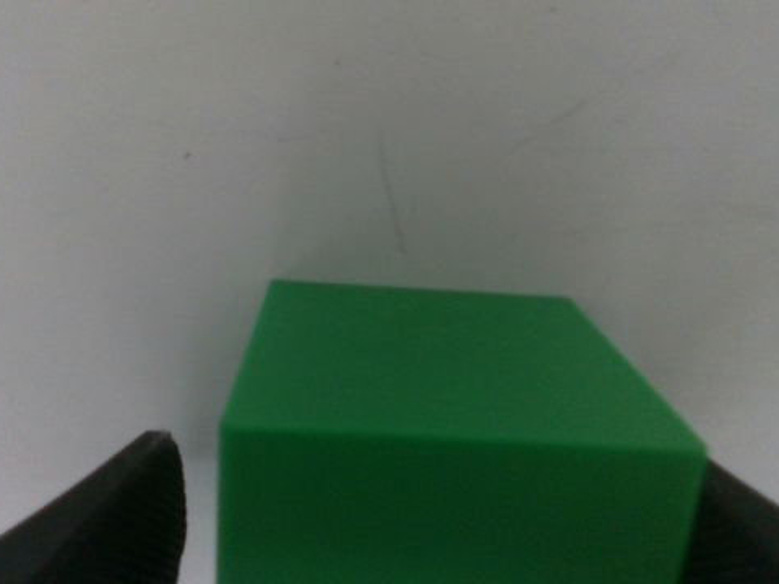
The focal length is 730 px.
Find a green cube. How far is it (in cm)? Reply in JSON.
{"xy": [458, 437], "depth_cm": 8.3}
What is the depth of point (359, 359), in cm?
9.8
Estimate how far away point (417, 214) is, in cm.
12.1
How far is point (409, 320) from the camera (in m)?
0.112
